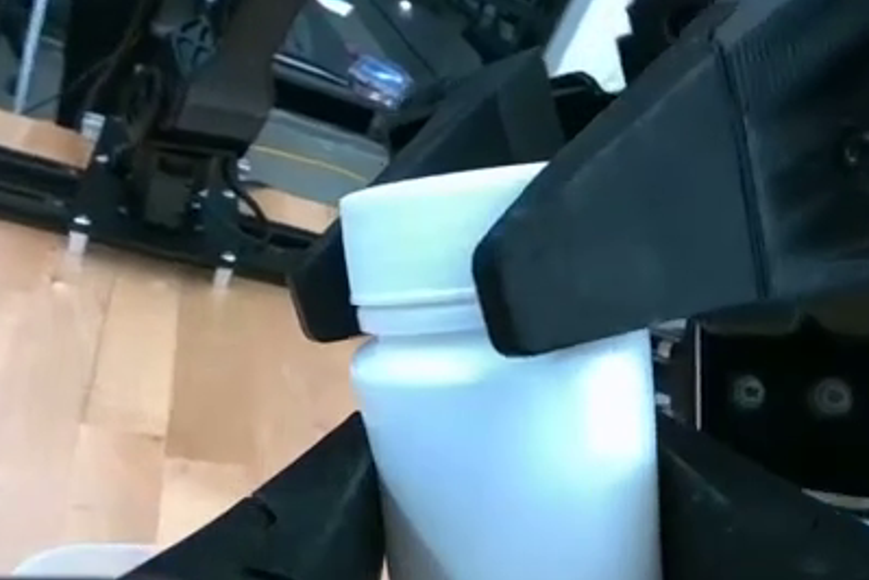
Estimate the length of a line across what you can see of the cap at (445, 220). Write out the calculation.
Real span ≈ 1.4 cm
Edges: (439, 174), (456, 299)
Apparent span = √((456 - 439)² + (299 - 174)²) = 126 px
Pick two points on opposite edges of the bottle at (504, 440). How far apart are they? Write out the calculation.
Real span ≈ 3.4 cm
Edges: (374, 449), (654, 430)
Apparent span = √((654 - 374)² + (449 - 430)²) = 281 px
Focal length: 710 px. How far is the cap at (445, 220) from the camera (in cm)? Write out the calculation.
Distance = focal length · real span / apparent span = 710 · 1.4 / 126 = 7.9 cm
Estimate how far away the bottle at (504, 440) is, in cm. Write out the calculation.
Distance = focal length · real span / apparent span = 710 · 3.4 / 281 = 8.6 cm
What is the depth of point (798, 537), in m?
0.07
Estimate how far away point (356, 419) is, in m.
0.10
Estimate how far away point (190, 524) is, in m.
0.38
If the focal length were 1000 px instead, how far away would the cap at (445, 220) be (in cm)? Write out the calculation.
Distance = focal length · real span / apparent span = 1000 · 1.4 / 126 = 11.1 cm
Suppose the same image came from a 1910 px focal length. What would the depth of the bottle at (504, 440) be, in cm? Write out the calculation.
Distance = focal length · real span / apparent span = 1910 · 3.4 / 281 = 23.1 cm
